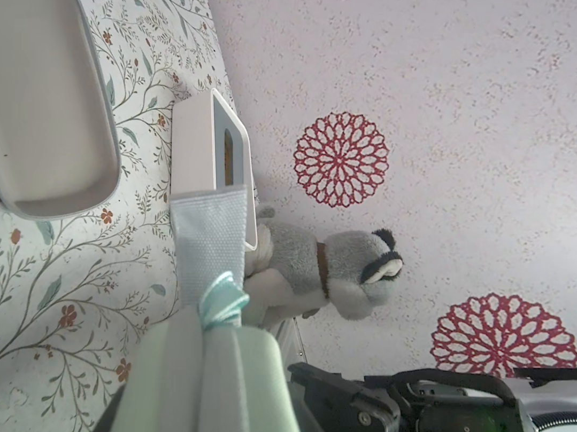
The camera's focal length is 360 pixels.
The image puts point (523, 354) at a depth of 71 cm.
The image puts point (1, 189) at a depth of 19 cm.
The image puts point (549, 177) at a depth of 64 cm.
